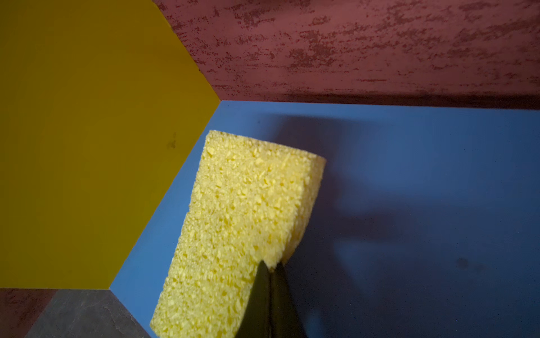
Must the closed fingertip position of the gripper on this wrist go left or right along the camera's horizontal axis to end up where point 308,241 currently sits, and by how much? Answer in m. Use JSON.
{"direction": "right", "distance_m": 0.027}

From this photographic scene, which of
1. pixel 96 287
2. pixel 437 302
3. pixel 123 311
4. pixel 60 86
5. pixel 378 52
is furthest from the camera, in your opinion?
pixel 123 311

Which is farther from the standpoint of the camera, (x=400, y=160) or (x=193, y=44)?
(x=193, y=44)

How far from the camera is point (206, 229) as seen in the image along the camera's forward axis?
10.8cm

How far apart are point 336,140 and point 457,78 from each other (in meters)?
0.200

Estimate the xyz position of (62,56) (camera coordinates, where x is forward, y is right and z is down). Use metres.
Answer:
(0.114, -0.123, -0.061)

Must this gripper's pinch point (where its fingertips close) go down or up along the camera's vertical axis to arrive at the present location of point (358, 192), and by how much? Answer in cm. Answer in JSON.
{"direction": "up", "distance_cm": 3.4}

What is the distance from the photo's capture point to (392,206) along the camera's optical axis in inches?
4.34

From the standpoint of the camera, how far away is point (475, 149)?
10.9cm

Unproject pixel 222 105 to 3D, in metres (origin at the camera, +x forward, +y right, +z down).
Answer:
(0.224, -0.051, -0.065)

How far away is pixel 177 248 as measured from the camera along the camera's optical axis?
11.9 cm

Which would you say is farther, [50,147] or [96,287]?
[96,287]

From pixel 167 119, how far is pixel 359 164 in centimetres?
16.8

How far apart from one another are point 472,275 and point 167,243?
190mm

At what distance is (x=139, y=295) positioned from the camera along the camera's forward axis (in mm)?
144

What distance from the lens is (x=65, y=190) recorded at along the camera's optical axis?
0.125 m

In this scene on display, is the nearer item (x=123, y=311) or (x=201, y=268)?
(x=201, y=268)

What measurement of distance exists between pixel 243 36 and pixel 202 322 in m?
0.327

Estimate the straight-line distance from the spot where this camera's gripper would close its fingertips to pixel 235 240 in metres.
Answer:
0.020

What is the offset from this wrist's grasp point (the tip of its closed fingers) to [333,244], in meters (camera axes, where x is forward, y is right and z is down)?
(0.018, 0.041, -0.006)

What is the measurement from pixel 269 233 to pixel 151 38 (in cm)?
17.0

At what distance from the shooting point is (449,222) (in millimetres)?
98

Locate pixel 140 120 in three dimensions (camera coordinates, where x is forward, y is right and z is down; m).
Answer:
(0.157, -0.105, -0.034)

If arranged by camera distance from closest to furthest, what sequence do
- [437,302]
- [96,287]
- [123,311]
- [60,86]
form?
[437,302], [60,86], [96,287], [123,311]

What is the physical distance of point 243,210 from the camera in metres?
0.092

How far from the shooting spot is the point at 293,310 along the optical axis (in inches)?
2.54

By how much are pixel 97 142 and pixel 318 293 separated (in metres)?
0.174
